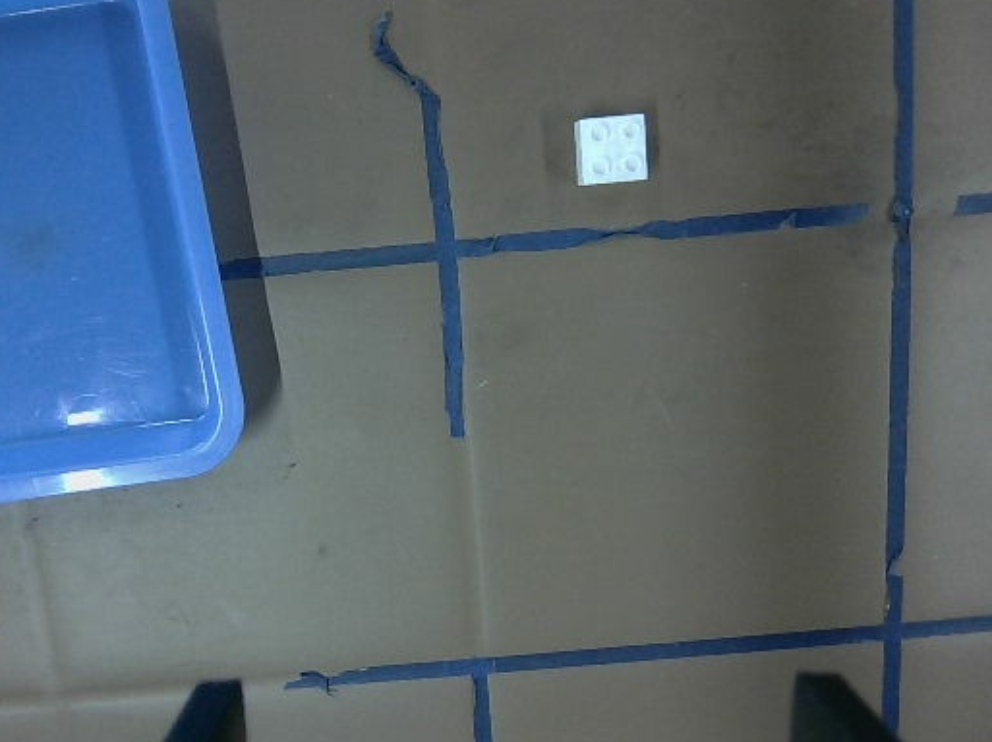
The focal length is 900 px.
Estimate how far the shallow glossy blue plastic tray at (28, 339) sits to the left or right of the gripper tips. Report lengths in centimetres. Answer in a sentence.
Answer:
To be in line with the shallow glossy blue plastic tray, the fingertips should slide 23.6 centimeters to the left.
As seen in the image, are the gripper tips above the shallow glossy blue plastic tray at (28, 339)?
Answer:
No.
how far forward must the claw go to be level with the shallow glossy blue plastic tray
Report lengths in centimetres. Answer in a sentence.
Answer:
The forward offset of the shallow glossy blue plastic tray from the gripper's fingertips along the approach axis is 32.5 centimeters.
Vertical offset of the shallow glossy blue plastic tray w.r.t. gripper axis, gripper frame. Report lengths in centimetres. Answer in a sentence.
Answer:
To bring the jaws onto the shallow glossy blue plastic tray vertically in the wrist view, the gripper should travel 4.0 centimeters up.
